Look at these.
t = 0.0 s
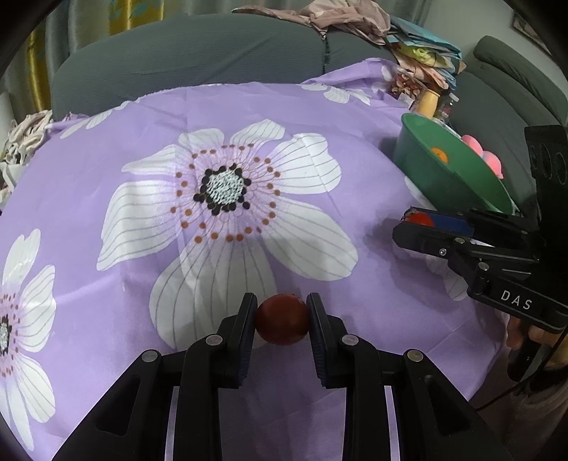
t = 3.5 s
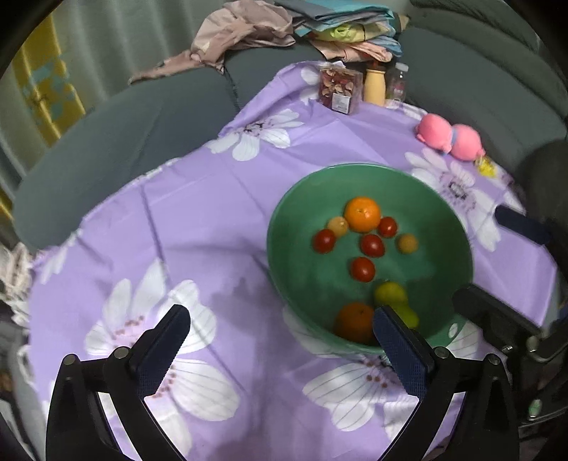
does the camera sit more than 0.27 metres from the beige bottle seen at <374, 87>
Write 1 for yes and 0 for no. 1
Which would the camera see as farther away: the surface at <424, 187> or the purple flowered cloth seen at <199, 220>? the purple flowered cloth seen at <199, 220>
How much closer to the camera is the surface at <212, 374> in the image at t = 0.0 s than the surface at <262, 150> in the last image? 0.316 metres
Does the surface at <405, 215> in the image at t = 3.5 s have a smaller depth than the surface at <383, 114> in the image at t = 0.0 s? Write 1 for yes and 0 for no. 1
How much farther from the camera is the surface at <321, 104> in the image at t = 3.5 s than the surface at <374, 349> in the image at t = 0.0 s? 0.378 metres
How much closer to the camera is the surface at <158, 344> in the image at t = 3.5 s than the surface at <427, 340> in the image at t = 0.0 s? 0.064 metres
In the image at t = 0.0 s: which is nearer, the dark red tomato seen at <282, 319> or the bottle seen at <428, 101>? the dark red tomato
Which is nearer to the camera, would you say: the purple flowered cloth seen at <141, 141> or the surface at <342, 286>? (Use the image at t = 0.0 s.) the surface at <342, 286>
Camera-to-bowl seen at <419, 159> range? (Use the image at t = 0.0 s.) 0.191 metres
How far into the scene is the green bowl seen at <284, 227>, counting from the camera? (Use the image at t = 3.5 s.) 0.222 metres
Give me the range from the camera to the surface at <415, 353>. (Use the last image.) 0.065 metres
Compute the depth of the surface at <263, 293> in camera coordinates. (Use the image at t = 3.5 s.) 0.215 metres
